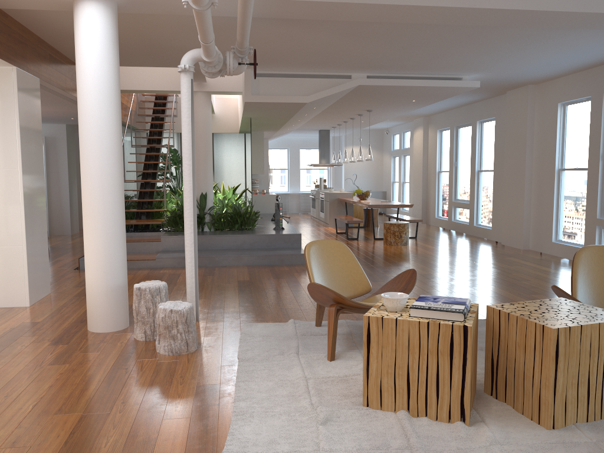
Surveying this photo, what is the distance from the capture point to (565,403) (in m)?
2.60

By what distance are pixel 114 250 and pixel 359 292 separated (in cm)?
199

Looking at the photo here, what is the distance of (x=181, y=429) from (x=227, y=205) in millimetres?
6344

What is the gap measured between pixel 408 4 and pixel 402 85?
331cm

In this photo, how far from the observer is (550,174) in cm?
817

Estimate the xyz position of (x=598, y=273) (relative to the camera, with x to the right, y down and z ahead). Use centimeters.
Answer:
(214, 34, 377)

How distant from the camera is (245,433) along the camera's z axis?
8.38ft

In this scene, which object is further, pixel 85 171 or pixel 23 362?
pixel 85 171

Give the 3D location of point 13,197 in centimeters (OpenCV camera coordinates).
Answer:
(-274, -27, 497)

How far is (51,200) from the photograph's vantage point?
11.1 meters

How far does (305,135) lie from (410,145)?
3848 millimetres

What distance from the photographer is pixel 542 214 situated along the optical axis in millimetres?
8411

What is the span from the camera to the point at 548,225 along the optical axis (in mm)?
8263

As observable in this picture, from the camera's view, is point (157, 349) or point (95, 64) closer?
point (157, 349)

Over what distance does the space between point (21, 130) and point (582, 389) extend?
197 inches

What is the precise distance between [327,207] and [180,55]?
702cm

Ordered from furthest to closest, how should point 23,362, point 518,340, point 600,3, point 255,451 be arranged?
point 600,3 → point 23,362 → point 518,340 → point 255,451

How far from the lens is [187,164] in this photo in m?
4.36

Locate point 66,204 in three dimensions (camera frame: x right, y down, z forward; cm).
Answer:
(-503, -47, 1116)

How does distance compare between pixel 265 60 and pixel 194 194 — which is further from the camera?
pixel 265 60

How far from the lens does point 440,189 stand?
12664mm

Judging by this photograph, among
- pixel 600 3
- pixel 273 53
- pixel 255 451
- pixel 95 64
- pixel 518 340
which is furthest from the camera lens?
pixel 273 53

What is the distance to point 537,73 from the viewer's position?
7543mm
